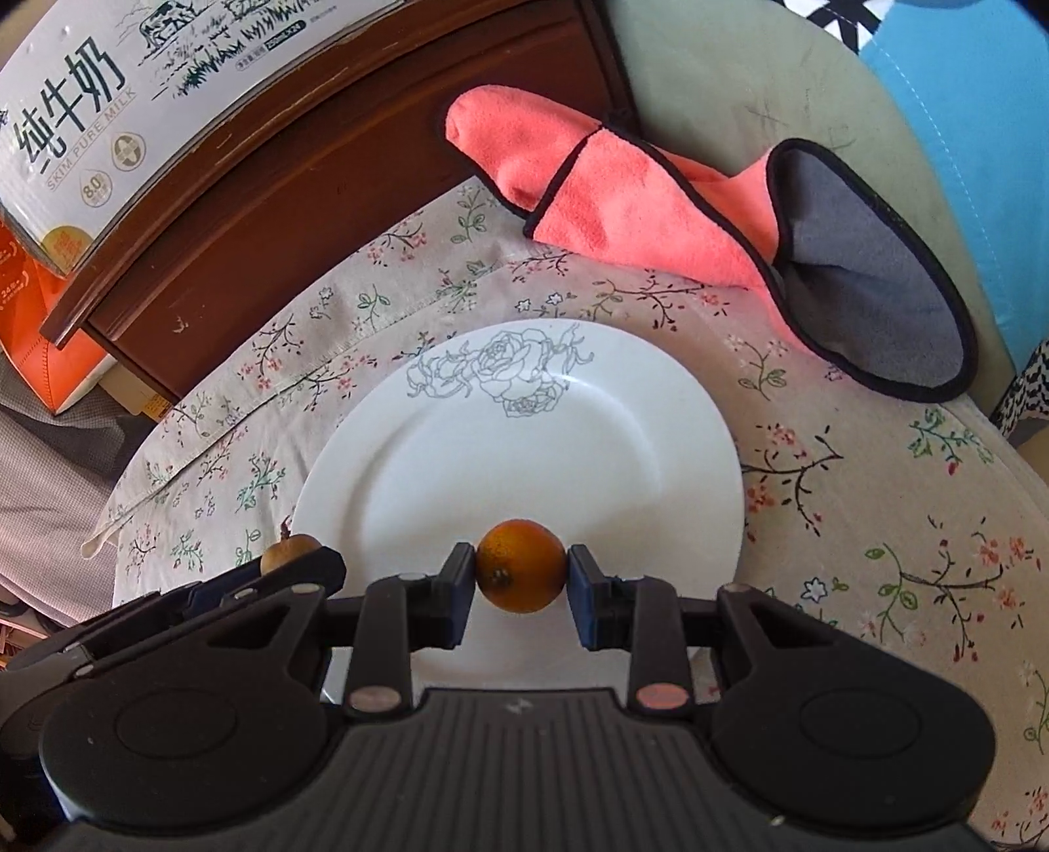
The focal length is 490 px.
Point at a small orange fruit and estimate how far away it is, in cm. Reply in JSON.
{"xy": [520, 575], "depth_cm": 13.1}
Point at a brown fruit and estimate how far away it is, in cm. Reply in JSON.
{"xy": [288, 552], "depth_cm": 17.1}
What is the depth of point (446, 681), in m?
0.166
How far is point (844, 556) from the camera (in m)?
0.143
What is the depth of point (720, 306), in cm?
22.8
